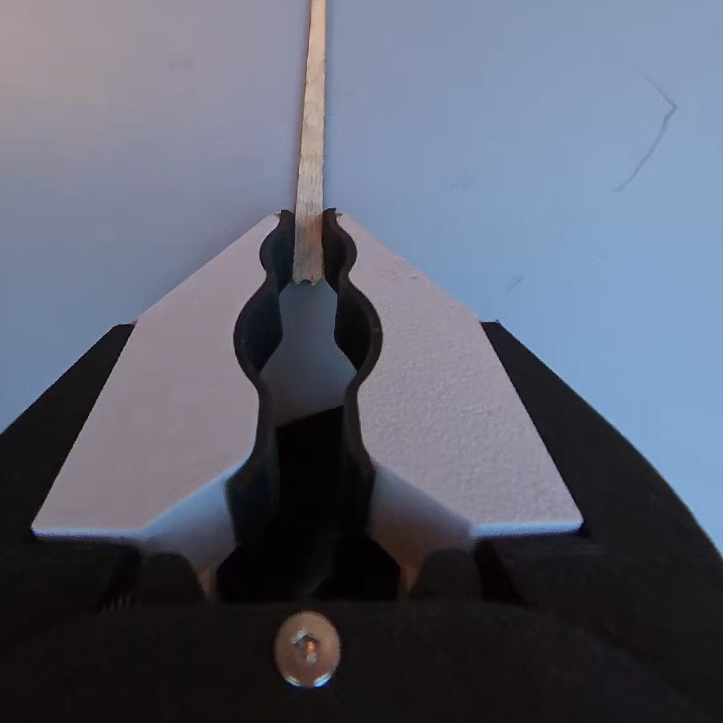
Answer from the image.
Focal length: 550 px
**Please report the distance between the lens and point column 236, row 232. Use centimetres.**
15 centimetres

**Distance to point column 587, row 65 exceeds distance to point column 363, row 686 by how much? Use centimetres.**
10 centimetres

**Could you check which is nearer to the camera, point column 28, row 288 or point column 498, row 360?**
point column 498, row 360

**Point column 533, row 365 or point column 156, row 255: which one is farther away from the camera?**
point column 156, row 255

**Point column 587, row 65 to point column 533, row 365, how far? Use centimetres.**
11 centimetres

